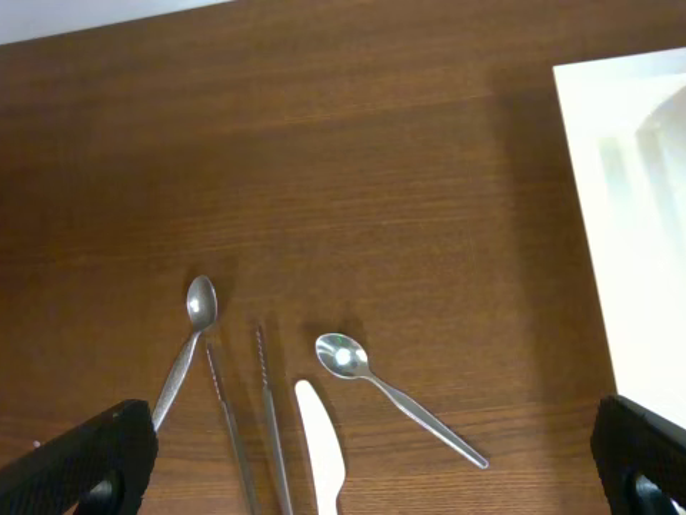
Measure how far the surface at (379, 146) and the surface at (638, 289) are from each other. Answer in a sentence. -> A string stretched from the surface at (379, 146) to the surface at (638, 289) would measure 21.9 centimetres.
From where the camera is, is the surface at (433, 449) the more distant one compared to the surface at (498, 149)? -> Nope.
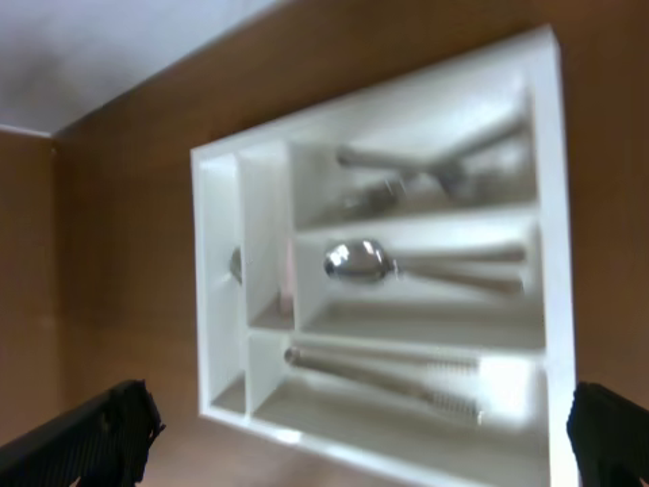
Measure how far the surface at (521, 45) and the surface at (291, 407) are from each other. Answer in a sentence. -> A string stretched from the surface at (521, 45) to the surface at (291, 407) would measure 41.1 centimetres.
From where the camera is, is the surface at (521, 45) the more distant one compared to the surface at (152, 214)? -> Nope.
